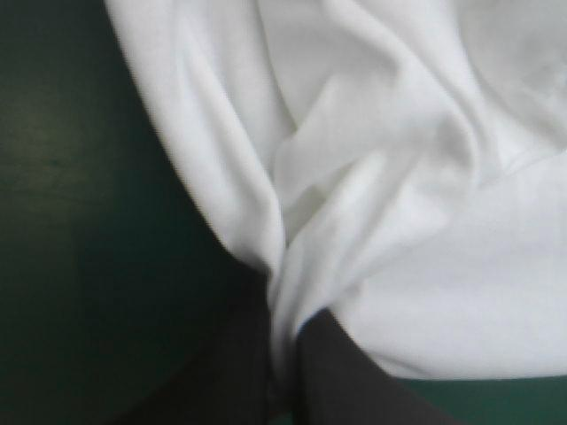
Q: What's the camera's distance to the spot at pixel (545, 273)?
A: Roughly 12.2cm.
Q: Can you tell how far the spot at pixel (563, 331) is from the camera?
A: 12.5cm or so.
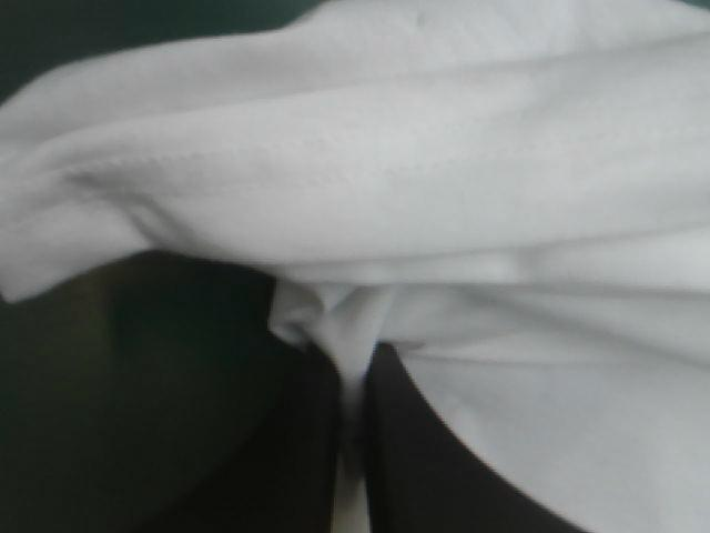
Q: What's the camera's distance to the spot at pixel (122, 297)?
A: Roughly 10.9cm.
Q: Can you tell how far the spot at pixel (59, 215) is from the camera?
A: 9.6cm or so.
